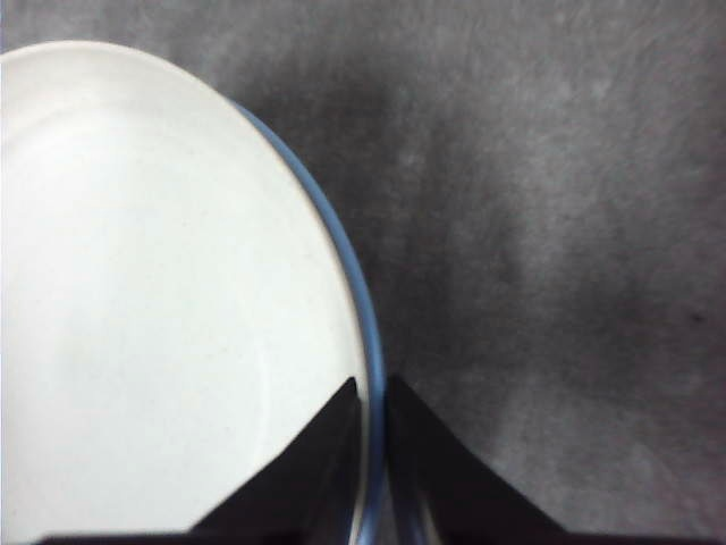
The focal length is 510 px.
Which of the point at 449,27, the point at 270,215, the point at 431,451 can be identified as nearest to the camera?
the point at 431,451

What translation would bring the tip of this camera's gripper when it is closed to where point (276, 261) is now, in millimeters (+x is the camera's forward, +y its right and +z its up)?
(25, -29, 32)

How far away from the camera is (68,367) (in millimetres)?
166

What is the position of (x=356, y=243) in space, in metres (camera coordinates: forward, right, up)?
(0.203, -0.006, 0.011)

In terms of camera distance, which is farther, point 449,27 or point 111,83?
point 449,27

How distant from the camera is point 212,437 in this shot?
0.502ft

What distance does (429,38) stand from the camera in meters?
0.21

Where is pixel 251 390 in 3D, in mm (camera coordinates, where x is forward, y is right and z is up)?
(151, -36, -35)

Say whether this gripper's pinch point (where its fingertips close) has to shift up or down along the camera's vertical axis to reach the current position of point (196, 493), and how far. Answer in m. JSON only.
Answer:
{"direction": "down", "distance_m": 0.037}

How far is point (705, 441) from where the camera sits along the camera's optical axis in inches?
5.55

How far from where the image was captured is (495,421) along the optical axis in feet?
0.54

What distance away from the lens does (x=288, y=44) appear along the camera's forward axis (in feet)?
0.80

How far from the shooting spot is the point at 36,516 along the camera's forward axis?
0.16m

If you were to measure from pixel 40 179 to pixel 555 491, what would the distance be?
192mm

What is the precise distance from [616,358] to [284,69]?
18.9 centimetres

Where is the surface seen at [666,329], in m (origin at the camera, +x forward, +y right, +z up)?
(0.151, 0.086, -0.017)

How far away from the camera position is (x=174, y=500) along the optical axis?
154mm

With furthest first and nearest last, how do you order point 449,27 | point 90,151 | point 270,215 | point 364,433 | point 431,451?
point 449,27, point 90,151, point 270,215, point 364,433, point 431,451

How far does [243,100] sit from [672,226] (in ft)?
0.63

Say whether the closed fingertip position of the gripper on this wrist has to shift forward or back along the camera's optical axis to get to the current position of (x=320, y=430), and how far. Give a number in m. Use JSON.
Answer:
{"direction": "back", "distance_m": 0.029}

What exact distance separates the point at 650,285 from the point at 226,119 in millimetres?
134

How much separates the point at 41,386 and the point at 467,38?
0.652 feet

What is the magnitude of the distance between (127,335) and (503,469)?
12.6 centimetres

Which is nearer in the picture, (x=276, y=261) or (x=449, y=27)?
(x=276, y=261)

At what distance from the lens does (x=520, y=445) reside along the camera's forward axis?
0.16 metres

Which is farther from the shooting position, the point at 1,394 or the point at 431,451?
the point at 1,394

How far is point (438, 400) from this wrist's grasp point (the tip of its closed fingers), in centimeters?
5.7
